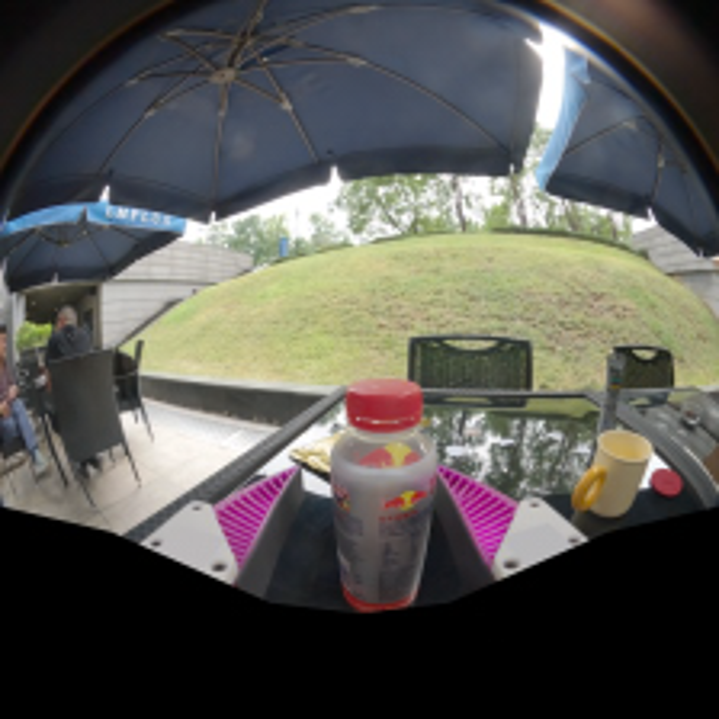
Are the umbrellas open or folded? They are open.
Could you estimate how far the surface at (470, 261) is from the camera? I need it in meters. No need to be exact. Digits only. 4.1
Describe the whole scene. This is an outdoor seating area with dark umbrellas overhead, black chairs and a glossy table facing a grassy mound with trees beyond. A red-capped bottle is between the gripper's fingers, and a pale yellow mug stands to its right. People are sitting at the far left, near a grey wall.
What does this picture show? A gripper with magenta ribbed fingers is at a bottle with a red cap on an outdoor table, with a grassy slope behind it.
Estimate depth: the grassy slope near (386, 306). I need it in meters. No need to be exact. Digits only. 3.8
